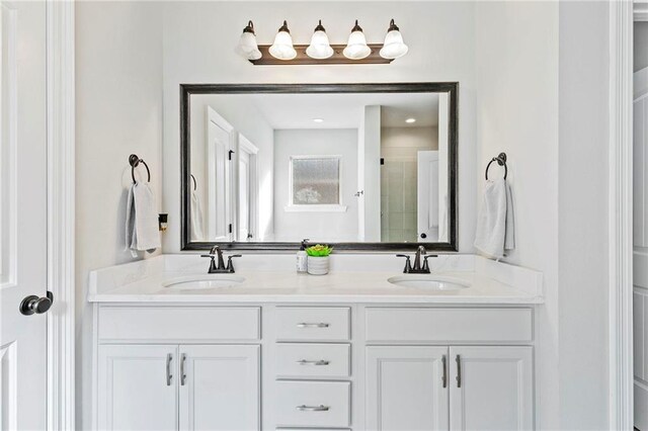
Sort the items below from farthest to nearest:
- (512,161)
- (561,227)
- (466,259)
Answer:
(466,259), (512,161), (561,227)

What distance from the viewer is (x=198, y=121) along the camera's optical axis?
2025mm

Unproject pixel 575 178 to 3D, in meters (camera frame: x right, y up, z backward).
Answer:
(0.92, 0.13, -1.28)

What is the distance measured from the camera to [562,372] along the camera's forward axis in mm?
1288

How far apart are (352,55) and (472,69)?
677 mm

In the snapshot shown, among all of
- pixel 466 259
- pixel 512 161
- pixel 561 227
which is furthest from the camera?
pixel 466 259

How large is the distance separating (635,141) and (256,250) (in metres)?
1.78

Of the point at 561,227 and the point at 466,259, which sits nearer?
the point at 561,227

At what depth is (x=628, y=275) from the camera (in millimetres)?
1255

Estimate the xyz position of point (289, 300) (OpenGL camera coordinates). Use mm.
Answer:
(-140, -343, -1414)

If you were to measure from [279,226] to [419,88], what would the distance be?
110 cm

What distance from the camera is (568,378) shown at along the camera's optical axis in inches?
50.8

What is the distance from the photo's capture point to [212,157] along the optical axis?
2.03 meters

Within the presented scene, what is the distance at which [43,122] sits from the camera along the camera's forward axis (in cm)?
120

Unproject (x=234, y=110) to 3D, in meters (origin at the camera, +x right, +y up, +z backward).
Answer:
(-0.51, 0.60, -2.01)

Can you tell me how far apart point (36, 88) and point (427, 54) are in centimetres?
179

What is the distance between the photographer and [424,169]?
6.47 ft

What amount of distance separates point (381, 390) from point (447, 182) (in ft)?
3.75

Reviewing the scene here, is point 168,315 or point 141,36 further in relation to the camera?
point 141,36

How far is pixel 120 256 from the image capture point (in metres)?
1.62

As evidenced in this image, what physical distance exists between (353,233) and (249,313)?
80 cm

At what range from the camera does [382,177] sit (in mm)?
1990

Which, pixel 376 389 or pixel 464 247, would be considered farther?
pixel 464 247
